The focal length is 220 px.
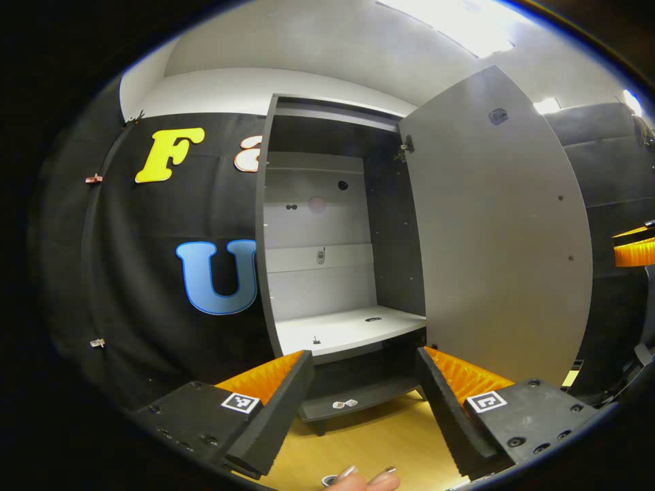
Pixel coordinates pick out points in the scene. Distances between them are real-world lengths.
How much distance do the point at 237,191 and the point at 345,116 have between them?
0.543m

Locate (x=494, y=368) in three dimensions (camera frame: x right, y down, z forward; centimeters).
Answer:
(30.2, 27.0, 25.8)

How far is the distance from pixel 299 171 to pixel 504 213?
64.0cm

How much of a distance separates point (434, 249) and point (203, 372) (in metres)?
0.938

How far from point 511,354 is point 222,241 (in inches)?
35.87

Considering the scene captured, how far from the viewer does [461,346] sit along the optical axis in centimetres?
34.7

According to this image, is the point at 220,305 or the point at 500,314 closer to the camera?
the point at 500,314

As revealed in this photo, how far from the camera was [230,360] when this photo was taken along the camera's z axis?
67.0cm

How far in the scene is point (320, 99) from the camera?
44.9cm

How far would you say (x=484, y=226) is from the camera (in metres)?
0.306

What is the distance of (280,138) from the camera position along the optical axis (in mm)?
581

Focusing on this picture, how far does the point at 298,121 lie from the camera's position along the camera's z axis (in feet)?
1.561

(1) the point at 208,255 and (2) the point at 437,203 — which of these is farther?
(1) the point at 208,255

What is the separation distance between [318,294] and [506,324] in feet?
1.780

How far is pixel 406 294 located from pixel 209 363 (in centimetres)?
77.9

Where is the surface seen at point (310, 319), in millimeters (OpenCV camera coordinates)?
(-57, 255, 632)

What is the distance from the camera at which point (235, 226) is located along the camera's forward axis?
0.783 m

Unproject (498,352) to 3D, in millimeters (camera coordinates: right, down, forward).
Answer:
(300, 227, 259)

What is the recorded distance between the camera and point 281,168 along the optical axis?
701mm

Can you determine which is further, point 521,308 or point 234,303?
point 234,303

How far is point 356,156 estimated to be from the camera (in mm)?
751

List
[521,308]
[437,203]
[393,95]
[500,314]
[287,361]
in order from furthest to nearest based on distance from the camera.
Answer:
1. [393,95]
2. [437,203]
3. [500,314]
4. [521,308]
5. [287,361]

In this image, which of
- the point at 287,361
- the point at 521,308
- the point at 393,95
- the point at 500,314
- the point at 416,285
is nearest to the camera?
the point at 287,361
